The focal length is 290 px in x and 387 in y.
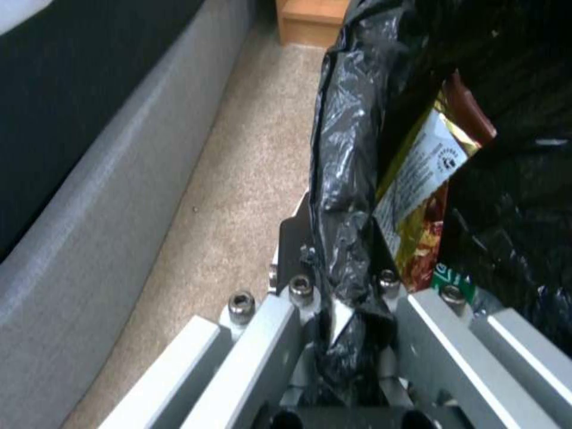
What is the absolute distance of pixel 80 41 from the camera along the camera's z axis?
33.2 cm

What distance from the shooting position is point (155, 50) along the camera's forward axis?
44.7 centimetres

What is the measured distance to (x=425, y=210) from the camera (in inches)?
8.01

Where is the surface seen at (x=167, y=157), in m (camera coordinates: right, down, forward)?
(-0.204, -0.077, 0.499)

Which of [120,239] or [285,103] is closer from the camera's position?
[120,239]

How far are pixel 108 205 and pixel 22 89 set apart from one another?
133 millimetres

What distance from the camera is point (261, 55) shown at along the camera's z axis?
0.776m

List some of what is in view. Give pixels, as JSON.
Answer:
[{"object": "black bag", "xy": [346, 196]}]

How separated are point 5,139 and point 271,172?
39.2 centimetres

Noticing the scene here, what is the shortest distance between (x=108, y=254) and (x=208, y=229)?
6.88 inches

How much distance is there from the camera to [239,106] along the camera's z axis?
692 mm

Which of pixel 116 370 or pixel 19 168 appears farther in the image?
pixel 116 370

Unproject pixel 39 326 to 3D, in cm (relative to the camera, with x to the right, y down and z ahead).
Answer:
(-28.7, 9.6, 33.3)

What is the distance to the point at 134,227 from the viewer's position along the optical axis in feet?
1.461

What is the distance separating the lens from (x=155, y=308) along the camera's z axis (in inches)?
19.02

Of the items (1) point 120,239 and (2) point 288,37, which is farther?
(2) point 288,37

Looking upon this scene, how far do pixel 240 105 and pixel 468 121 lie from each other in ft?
1.951

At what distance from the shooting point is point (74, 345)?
1.268 feet
